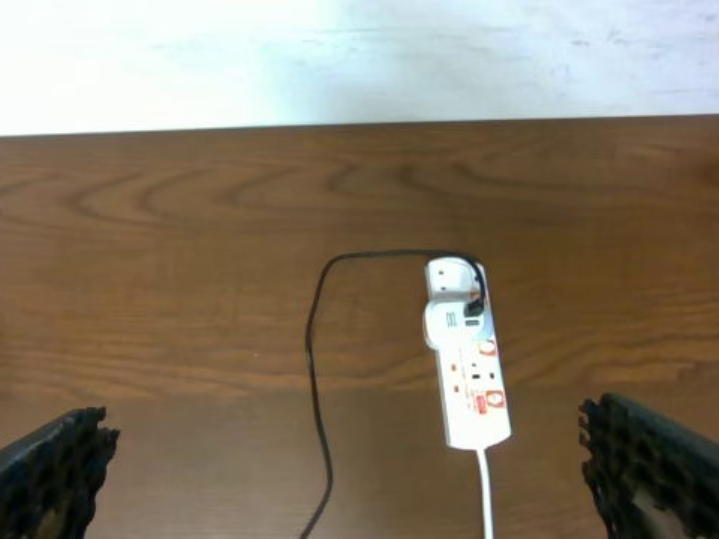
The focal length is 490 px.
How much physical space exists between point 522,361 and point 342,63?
395 mm

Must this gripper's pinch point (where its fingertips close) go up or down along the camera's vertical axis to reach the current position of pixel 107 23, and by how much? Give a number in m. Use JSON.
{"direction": "up", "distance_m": 0.287}

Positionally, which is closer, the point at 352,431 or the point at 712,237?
the point at 352,431

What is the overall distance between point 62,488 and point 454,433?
1.537 ft

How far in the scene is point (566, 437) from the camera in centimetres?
52.8

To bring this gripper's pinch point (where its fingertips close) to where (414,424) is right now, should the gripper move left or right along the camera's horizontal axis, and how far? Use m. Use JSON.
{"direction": "right", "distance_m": 0.063}

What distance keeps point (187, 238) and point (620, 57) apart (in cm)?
55.9

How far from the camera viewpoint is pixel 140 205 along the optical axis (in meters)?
0.603

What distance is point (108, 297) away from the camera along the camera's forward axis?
560 mm

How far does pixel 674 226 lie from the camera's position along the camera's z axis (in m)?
0.622

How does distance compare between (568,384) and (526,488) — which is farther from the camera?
(568,384)

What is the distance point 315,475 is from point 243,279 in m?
0.234

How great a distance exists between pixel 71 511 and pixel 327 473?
0.458 m

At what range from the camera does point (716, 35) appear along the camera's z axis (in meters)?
0.561

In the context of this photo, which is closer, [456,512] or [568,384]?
[456,512]

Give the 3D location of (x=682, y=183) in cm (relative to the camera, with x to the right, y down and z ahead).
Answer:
(41.6, -11.1, 64.5)

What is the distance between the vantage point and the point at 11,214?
59.2 centimetres

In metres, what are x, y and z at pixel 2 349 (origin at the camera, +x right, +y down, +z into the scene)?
(-0.410, 0.092, 0.533)

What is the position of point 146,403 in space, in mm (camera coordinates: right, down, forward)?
(-234, 147, 521)

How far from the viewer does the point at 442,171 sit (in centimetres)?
63.8

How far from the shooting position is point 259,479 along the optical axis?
0.500 meters

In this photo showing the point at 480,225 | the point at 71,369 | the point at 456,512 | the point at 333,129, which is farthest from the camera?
the point at 333,129

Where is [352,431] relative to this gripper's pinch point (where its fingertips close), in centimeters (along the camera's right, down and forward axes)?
(-0.3, 13.9, 42.6)

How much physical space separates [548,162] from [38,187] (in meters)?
0.667

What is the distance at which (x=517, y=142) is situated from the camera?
65.7 centimetres

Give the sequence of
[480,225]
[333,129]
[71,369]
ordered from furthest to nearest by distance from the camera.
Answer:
[333,129] → [480,225] → [71,369]

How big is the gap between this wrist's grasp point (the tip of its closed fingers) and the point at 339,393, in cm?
45.1
